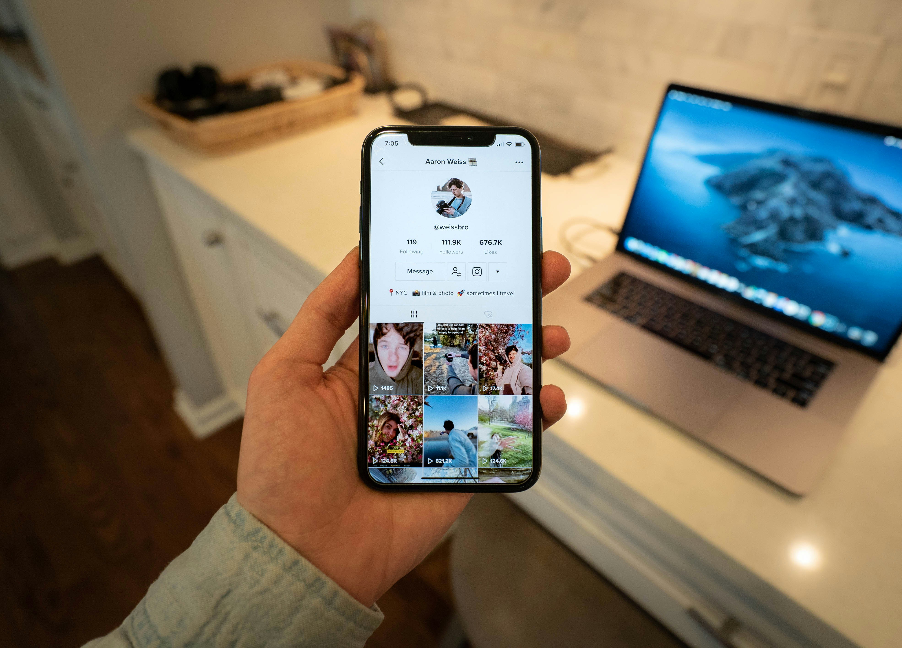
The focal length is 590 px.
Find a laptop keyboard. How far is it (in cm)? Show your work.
Pixel: (715, 339)
Edges: (598, 287), (822, 384)
Apparent span = √((822 - 598)² + (384 - 287)²) = 244 px
Actual span ≈ 24.3 cm
Depth = focal length · actual span / apparent span = 590 · 24.3 / 244 = 58.8 cm
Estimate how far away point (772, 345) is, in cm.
57.8
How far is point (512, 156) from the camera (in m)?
0.454
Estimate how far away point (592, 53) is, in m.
0.869
